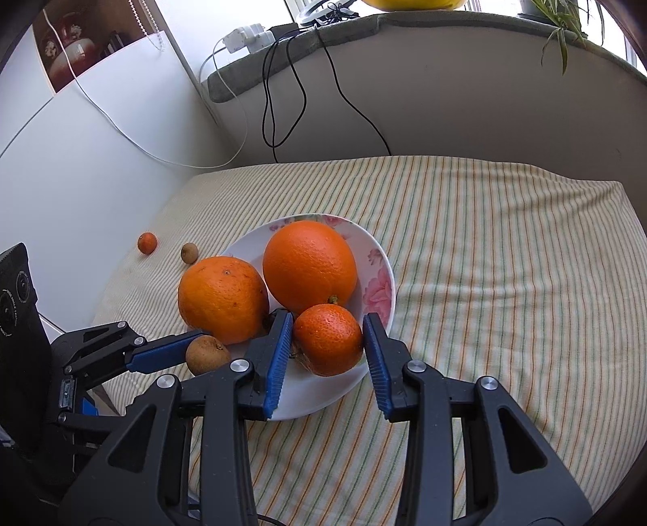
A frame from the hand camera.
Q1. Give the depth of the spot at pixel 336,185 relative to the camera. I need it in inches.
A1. 12 in.

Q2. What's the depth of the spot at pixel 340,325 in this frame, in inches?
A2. 4 in.

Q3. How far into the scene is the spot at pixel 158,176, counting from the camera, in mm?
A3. 440 mm.

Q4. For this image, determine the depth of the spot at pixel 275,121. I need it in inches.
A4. 18 in.

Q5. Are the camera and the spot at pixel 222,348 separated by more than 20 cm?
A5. No.

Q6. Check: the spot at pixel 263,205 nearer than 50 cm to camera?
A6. Yes.

